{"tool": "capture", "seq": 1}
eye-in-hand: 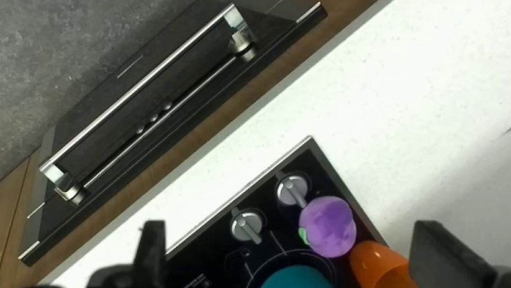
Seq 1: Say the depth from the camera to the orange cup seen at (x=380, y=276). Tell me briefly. I'd estimate 568 mm.
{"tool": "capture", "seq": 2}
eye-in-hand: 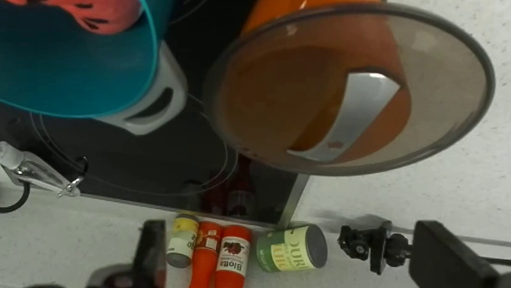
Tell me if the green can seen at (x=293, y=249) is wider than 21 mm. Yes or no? yes
